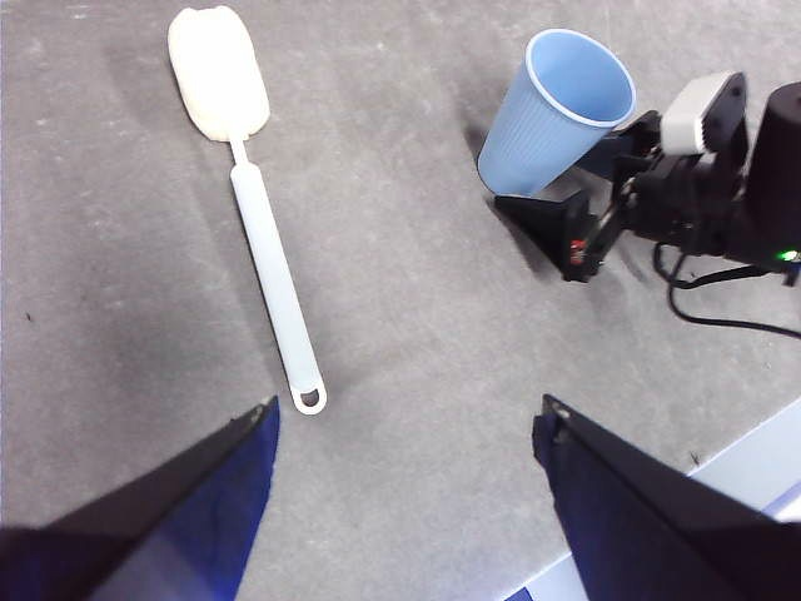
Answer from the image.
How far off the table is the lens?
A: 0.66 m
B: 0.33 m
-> B
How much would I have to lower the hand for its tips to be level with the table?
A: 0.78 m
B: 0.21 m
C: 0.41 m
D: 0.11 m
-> B
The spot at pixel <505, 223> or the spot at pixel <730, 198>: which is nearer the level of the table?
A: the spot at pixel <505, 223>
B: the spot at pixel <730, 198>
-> A
